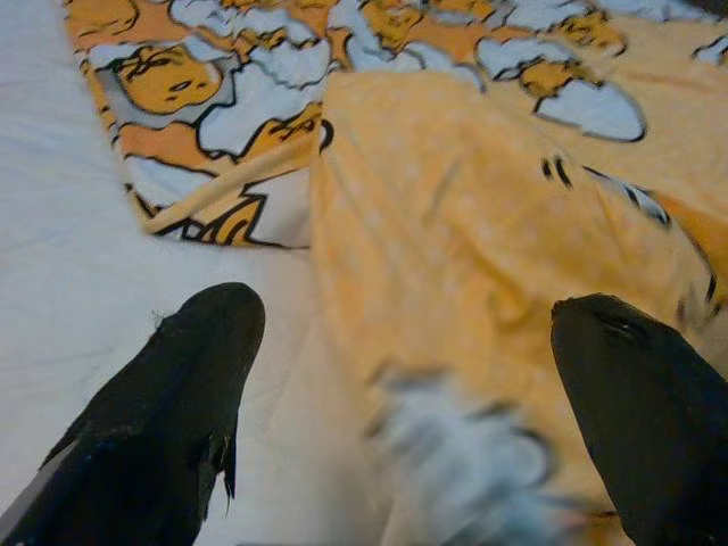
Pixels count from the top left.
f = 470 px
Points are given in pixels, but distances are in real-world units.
Distance of the spot at [478, 288] relative to the spot at [147, 90]? Round it. Don't use digits. Forty-one centimetres
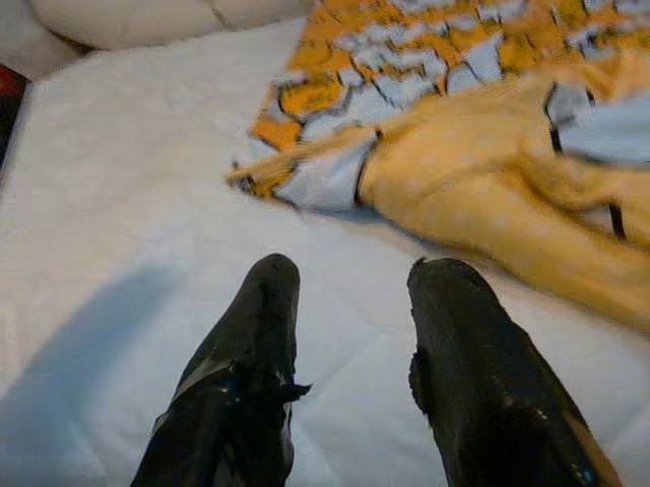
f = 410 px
Distance of the spot at [113, 332] relative to the spot at [499, 201]? Round it. Don't use digits. Thirty-two centimetres
